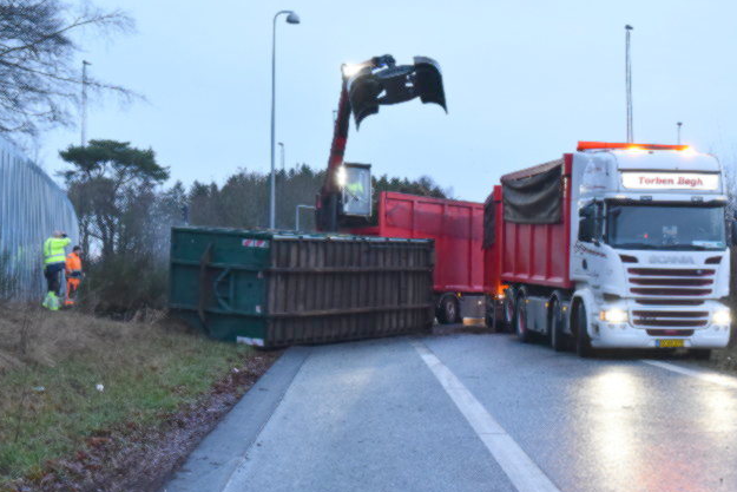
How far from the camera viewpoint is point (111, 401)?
9265 millimetres

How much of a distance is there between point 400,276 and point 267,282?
4577 millimetres

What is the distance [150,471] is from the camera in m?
7.03

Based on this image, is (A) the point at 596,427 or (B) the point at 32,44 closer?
(A) the point at 596,427

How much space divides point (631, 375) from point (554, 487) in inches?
274

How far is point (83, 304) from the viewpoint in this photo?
57.4 feet

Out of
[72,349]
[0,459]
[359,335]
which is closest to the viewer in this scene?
[0,459]

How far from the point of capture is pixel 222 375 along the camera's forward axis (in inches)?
497

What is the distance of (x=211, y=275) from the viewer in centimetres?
1705

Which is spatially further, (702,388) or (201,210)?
(201,210)

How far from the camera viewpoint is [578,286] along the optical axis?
628 inches

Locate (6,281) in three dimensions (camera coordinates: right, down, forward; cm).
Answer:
(-553, 54, 1409)

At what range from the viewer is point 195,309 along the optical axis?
56.1 feet

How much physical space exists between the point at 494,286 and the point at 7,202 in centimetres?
1102

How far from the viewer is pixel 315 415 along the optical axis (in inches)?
372

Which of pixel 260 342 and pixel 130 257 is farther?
pixel 130 257

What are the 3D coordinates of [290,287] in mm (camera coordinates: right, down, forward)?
(-1432, 760, 16963)

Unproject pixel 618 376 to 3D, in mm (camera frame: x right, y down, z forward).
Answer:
(3425, 1793, 12598)

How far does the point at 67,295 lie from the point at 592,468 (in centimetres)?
1628

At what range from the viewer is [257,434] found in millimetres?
8438

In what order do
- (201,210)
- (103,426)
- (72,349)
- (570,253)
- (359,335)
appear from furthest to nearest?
(201,210) → (359,335) → (570,253) → (72,349) → (103,426)

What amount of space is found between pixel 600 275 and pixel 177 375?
22.9ft

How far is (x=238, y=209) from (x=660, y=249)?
1602 inches
